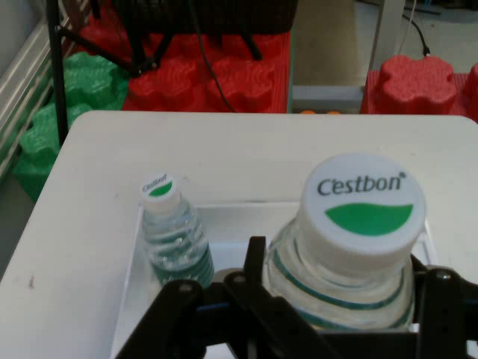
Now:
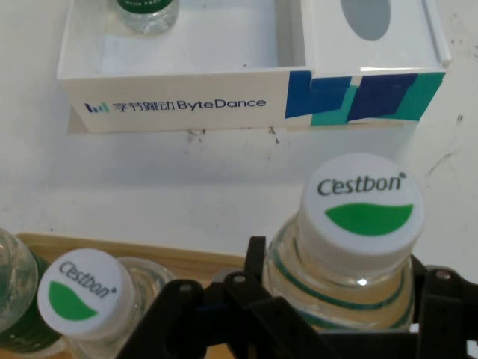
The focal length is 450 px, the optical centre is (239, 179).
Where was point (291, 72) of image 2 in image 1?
out of view
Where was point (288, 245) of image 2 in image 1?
moved
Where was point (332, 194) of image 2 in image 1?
moved
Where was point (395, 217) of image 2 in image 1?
moved
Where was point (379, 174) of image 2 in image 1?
moved
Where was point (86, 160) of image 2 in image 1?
out of view
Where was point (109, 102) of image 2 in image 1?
out of view
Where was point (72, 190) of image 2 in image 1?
out of view
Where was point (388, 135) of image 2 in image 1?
out of view
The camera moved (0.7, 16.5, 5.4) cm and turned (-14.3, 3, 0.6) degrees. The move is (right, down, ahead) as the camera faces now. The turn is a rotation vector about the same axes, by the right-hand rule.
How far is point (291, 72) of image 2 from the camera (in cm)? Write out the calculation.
Match in image 1: out of view, so can't triangulate
Depth by eye ≈ 34.0 cm
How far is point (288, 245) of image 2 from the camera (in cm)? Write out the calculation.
Match in image 1: it moved, so can't triangulate
Depth by eye ≈ 14.6 cm
